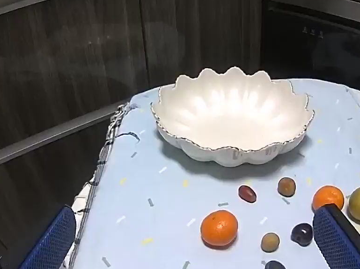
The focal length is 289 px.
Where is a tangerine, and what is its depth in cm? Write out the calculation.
Position in the image: (218, 229)
Endpoints: (200, 227), (238, 231)
Apparent size = sqrt((238 - 200)^2 + (231 - 227)^2) = 38 px
Actual size: about 4.5 cm
Depth = focal length * actual size / apparent size = 289 * 4.5 / 38 = 34.2 cm
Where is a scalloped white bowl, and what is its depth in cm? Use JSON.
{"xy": [232, 150], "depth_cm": 38.7}
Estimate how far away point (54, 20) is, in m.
0.555
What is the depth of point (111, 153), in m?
0.489
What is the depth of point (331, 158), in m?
0.451
